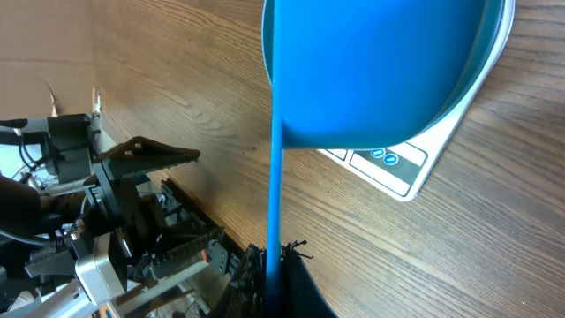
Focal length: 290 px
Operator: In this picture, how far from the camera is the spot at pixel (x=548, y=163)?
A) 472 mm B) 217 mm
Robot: B
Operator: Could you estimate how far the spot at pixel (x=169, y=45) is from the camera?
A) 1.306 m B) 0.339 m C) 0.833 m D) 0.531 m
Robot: D
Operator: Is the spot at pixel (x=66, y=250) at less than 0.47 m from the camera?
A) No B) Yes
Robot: B
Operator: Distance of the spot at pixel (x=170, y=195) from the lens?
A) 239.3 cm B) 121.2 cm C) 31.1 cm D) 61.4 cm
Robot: D
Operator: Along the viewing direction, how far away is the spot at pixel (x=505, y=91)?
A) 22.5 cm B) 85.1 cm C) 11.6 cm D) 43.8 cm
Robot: A
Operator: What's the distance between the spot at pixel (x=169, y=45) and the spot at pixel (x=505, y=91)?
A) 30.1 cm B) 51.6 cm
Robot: B
